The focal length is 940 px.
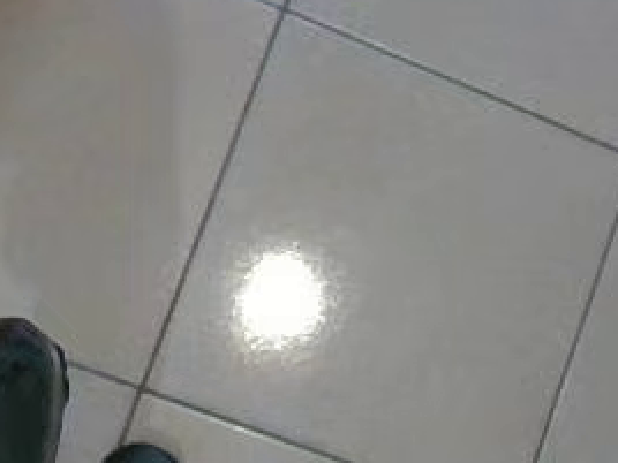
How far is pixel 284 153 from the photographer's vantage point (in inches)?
26.20

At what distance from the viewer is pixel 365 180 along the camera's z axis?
676mm

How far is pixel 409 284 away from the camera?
2.208ft

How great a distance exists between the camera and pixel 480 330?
0.68m

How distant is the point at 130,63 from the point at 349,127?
16.3 cm

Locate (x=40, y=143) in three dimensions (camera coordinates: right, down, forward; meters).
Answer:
(-0.190, -0.061, 0.660)

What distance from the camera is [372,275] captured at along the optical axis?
66.8cm

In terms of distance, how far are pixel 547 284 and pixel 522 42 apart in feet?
0.59

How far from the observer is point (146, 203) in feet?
2.19

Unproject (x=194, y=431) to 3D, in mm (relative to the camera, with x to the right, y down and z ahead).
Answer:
(-81, 142, 649)

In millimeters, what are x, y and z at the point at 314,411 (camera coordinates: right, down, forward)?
(4, 125, 641)

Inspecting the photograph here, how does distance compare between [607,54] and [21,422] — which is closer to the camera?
[21,422]

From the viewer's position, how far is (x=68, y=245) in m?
0.65

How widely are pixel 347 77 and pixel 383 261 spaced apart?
134 millimetres

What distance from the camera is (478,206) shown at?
2.274 feet

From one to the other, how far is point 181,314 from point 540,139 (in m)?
0.30

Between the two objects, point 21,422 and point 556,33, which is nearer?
point 21,422

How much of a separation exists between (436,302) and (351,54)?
0.19 metres

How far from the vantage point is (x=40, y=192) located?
2.148 feet

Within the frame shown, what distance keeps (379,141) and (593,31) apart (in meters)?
0.19
